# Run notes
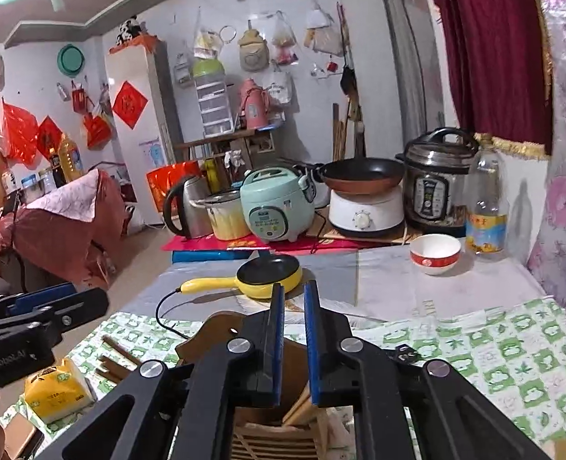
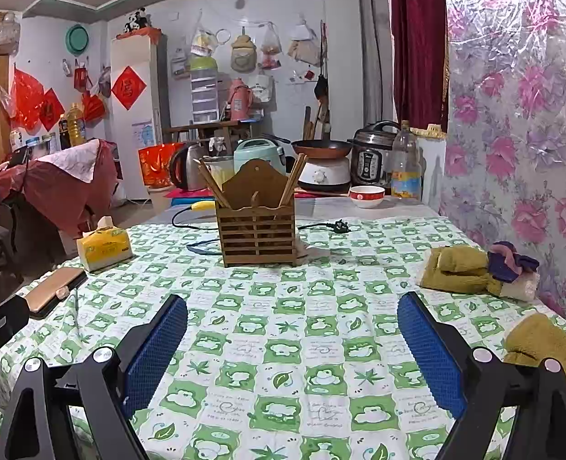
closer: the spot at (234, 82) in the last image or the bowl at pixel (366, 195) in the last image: the bowl at pixel (366, 195) in the last image
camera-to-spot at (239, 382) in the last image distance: 26.4 cm
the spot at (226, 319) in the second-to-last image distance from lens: 22.6 cm
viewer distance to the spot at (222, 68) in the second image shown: 232.4 cm
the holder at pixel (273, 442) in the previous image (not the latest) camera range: 20.0 cm
